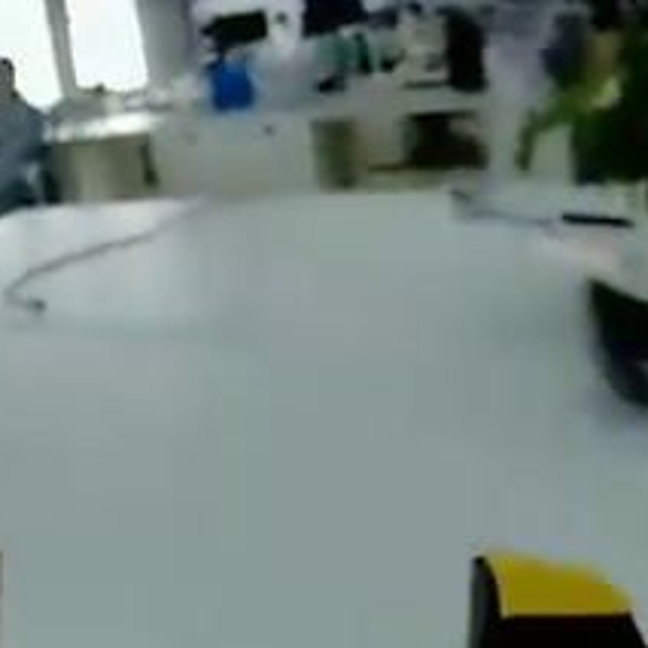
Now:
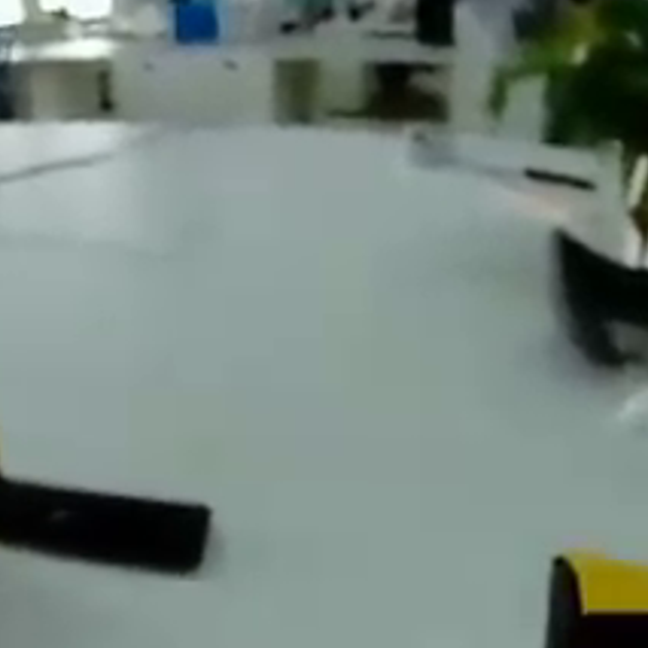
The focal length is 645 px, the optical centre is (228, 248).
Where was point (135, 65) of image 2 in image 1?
[176, 137]
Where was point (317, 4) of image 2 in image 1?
[351, 60]
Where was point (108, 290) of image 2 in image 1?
[157, 371]
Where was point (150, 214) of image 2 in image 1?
[196, 292]
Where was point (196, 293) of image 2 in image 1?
[243, 369]
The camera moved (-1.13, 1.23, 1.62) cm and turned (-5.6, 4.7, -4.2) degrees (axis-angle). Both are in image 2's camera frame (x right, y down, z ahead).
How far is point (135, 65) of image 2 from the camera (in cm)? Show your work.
In image 1: (176, 137)
Lens distortion: too large to triangulate
Depth by eye ≈ 301.0 cm
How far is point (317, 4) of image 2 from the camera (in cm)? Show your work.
In image 1: (351, 60)
Lens distortion: too large to triangulate
Depth by eye ≈ 492.7 cm
